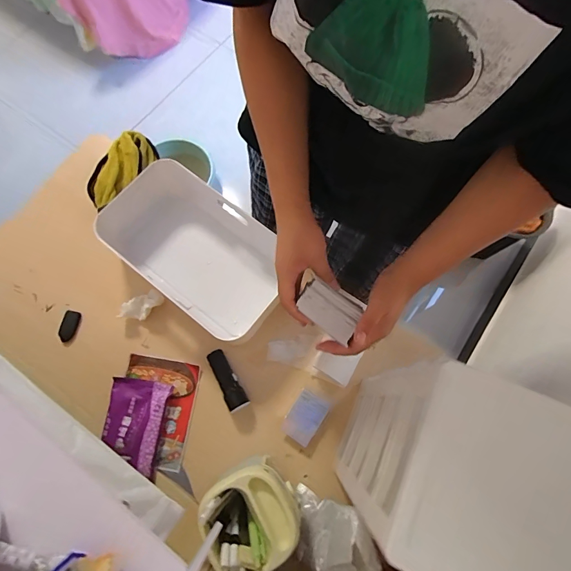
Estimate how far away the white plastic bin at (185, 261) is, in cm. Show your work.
Opposite edges: (125, 188), (270, 307)
True size ≈ 30.9 cm
Apparent size = √((270 - 125)² + (307 - 188)²) = 188 px
Focal length ≈ 360 px
Depth = focal length · true size / apparent size = 360 · 30.9 / 188 = 59.2 cm
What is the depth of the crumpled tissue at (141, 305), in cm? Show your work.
Opposite edges: (118, 317), (162, 295)
True size ≈ 7.9 cm
Apparent size = √((162 - 118)² + (317 - 295)²) = 49 px
Depth = focal length · true size / apparent size = 360 · 7.9 / 49 = 58.0 cm
